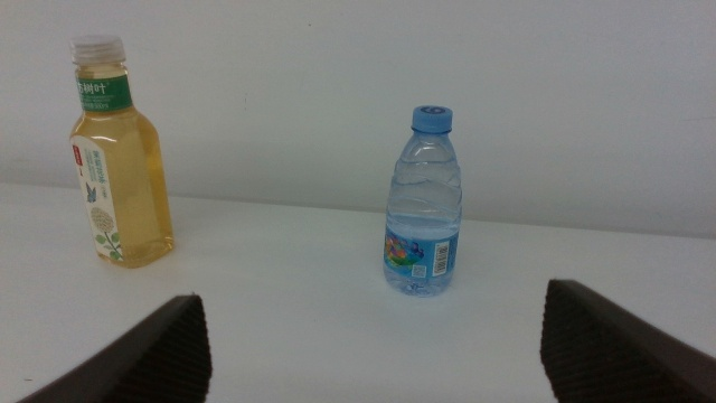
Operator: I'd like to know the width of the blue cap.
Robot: 1.3 inches
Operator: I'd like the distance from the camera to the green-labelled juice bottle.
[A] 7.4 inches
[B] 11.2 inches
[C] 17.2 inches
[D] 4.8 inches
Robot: [C]
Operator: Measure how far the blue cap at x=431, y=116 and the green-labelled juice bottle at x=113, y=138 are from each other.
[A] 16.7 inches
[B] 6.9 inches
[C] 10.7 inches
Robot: [C]
